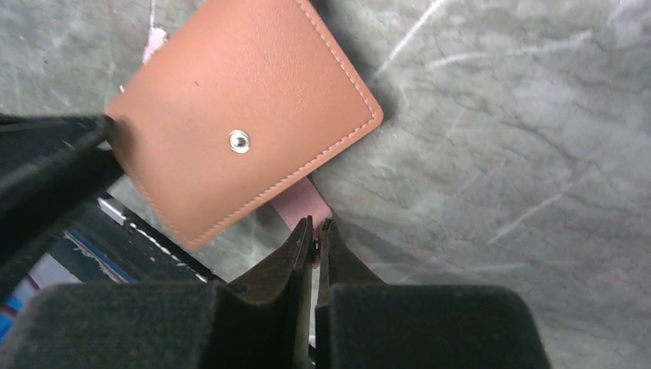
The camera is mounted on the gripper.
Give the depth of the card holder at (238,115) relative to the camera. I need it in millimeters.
around 127 mm
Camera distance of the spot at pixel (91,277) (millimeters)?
around 299 mm
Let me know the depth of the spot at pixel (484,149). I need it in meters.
around 0.119 m
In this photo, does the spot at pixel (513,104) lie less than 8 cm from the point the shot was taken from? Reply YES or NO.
NO
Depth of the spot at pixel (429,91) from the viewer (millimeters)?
around 121 mm
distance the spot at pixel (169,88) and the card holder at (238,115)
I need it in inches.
around 1.2 in
